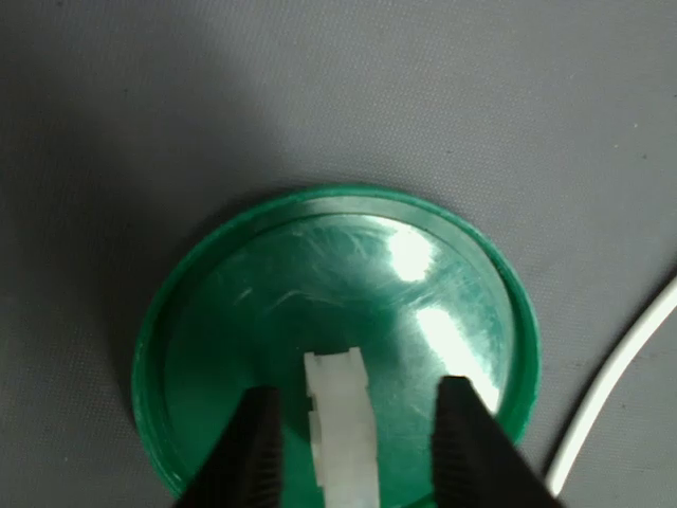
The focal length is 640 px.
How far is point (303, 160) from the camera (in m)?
0.120
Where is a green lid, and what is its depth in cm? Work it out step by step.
Pixel: (317, 274)
Endpoints: (136, 346), (538, 346)
Apparent size = 538 - 136 = 402 px
Real size ~ 8.3 cm
Distance from the camera = focal length * real size / apparent size = 640 * 8.3 / 402 = 13.2 cm
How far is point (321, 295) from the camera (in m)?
0.126
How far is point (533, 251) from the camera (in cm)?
13.2
